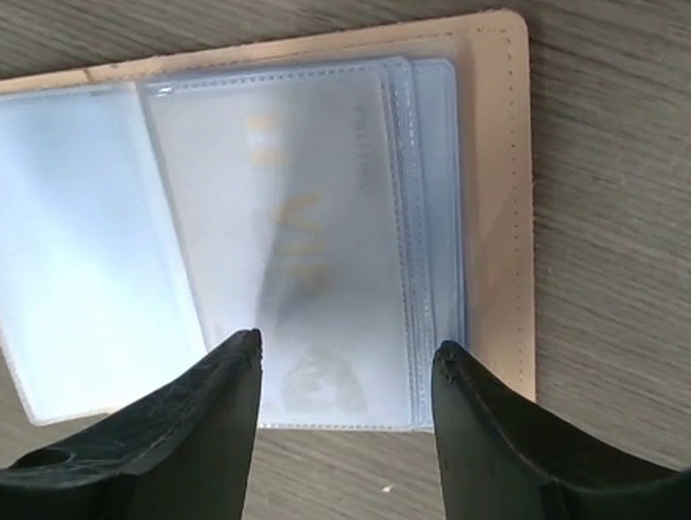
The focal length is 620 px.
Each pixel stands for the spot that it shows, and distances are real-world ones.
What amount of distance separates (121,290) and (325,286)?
58 millimetres

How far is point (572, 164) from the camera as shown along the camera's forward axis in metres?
0.132

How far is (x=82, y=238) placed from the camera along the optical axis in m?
0.163

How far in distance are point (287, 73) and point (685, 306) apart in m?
0.103

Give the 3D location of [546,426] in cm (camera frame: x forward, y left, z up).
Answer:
(8.9, -3.0, -2.4)

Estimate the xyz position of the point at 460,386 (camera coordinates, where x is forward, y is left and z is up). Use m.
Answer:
(0.109, -0.021, -0.023)

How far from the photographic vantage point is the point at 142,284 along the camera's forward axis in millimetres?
165

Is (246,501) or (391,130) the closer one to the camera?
(391,130)

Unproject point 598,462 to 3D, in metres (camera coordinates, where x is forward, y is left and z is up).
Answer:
(0.073, -0.031, -0.025)

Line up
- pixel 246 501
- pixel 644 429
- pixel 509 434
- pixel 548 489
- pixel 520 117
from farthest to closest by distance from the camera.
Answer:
pixel 246 501
pixel 644 429
pixel 520 117
pixel 509 434
pixel 548 489

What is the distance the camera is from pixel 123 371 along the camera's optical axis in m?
0.179

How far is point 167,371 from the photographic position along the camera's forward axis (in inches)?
6.95

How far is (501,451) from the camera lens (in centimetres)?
8.0

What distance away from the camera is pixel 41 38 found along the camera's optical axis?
0.152 metres

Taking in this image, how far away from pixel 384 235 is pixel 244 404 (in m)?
0.048

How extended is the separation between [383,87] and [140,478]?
0.090 metres

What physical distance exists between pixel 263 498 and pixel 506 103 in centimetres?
14.7

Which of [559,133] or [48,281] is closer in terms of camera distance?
[559,133]

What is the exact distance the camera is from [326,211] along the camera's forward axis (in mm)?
141

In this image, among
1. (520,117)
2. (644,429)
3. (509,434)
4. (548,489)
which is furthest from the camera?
(644,429)

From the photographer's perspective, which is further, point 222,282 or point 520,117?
point 222,282

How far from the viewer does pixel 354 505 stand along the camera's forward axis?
19.3cm

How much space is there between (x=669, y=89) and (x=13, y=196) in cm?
15.8
